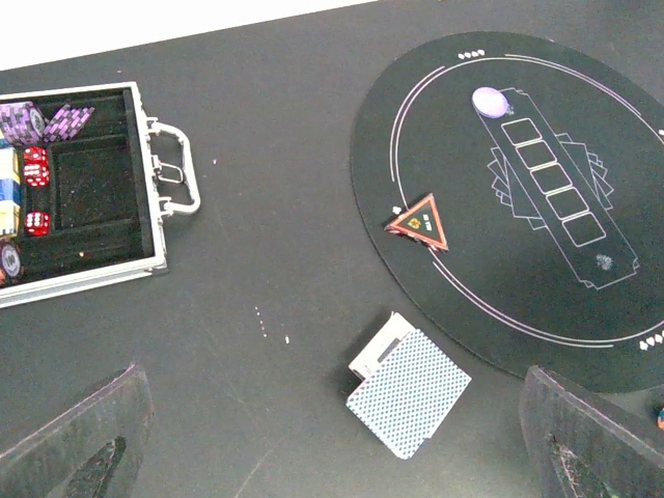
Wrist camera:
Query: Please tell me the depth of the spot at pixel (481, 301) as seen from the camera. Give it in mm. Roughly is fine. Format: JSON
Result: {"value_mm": 411}
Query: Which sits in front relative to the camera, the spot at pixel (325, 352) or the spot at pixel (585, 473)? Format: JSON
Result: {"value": "spot at pixel (585, 473)"}
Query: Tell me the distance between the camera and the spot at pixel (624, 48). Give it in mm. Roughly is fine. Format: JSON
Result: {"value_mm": 602}
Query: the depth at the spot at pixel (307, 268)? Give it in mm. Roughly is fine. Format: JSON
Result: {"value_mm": 402}
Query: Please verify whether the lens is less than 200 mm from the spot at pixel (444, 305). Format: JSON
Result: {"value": false}
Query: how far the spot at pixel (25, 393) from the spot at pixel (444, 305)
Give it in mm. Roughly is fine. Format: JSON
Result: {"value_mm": 375}
